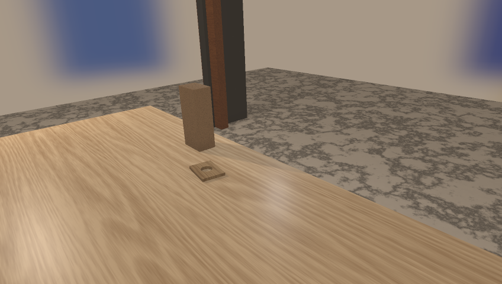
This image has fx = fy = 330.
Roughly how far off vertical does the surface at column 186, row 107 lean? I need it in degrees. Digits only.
0

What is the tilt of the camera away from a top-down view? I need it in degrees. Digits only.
68

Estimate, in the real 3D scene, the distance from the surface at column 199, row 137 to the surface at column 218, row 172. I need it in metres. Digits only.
0.216

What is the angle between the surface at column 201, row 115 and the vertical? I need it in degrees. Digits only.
0

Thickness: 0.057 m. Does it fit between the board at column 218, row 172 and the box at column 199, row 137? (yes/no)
Yes

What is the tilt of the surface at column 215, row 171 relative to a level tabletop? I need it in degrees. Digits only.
0

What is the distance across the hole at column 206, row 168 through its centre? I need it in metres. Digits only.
0.039

